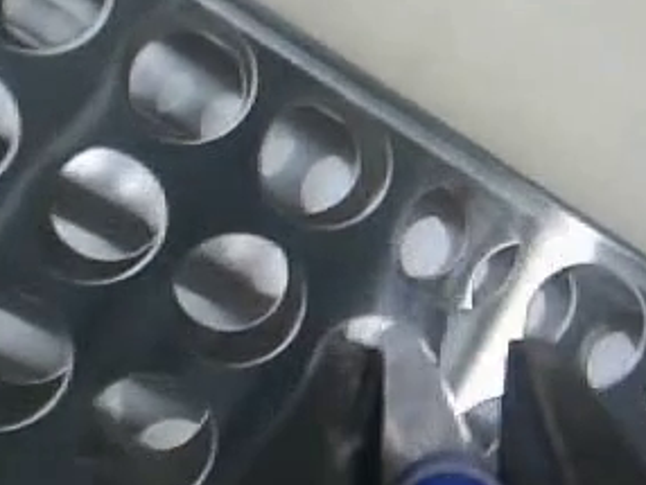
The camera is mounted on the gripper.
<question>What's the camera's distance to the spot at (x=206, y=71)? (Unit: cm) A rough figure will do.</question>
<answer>18 centimeters</answer>
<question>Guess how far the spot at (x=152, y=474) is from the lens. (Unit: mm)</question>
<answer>188 millimeters</answer>
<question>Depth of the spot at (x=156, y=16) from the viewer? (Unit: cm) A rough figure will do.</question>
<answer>18 centimeters</answer>
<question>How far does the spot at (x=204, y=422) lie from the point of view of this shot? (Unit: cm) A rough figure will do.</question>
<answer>19 centimeters</answer>
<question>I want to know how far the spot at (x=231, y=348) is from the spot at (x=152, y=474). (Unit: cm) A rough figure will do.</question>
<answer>2 centimeters</answer>
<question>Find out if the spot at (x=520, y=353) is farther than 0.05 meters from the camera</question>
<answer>yes</answer>
